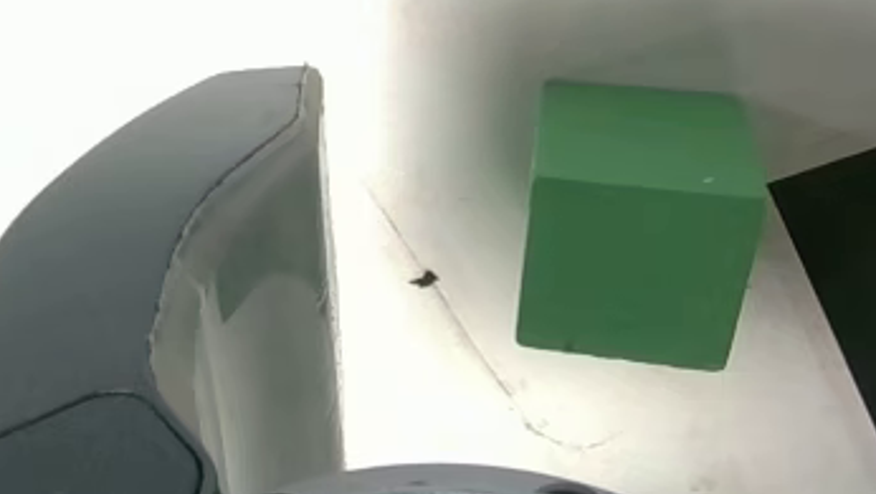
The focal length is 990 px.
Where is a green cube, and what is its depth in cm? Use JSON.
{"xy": [646, 178], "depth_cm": 17.4}
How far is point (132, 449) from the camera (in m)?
0.070
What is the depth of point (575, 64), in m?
0.205
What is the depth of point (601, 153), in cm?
18.2
